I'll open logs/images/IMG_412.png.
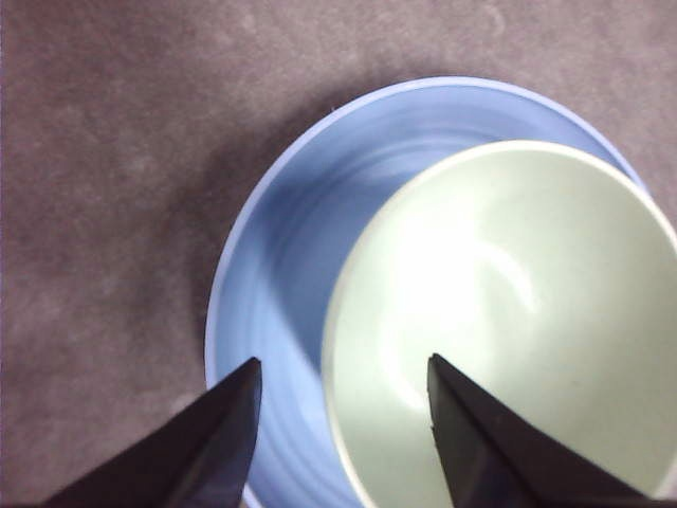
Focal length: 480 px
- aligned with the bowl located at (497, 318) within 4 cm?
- No.
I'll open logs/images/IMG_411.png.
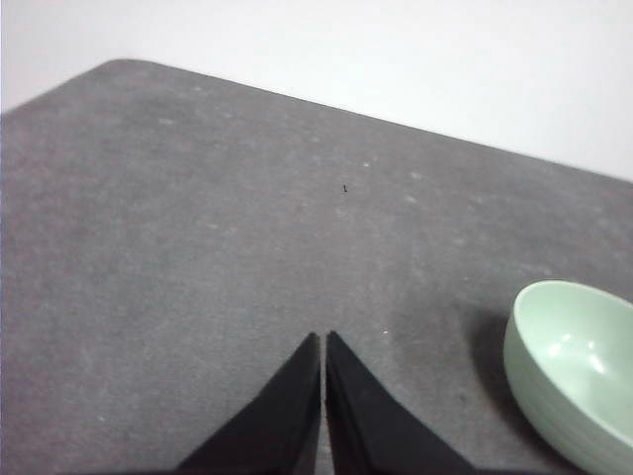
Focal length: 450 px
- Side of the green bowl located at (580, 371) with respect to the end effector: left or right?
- Right.
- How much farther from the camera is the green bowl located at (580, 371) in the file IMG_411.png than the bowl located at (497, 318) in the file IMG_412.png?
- 9.8 cm.
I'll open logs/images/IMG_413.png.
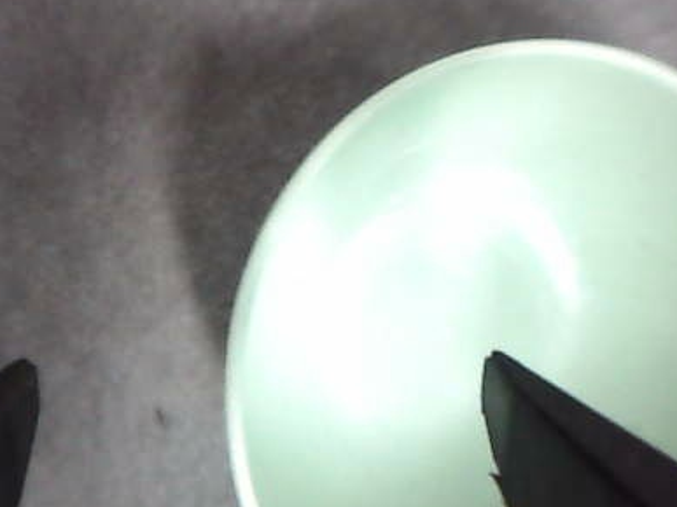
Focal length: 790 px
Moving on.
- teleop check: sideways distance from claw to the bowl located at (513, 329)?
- Right by 6.4 cm.
